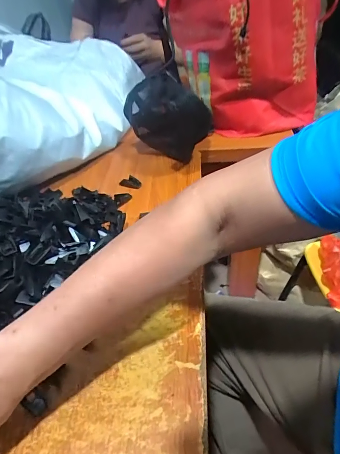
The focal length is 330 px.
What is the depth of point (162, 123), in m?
0.55
